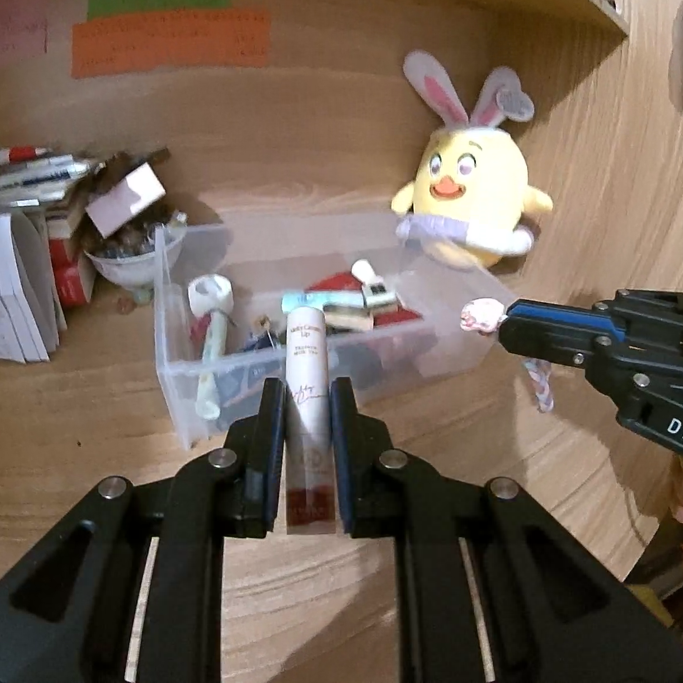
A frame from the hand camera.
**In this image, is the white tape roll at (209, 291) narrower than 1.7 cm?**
No

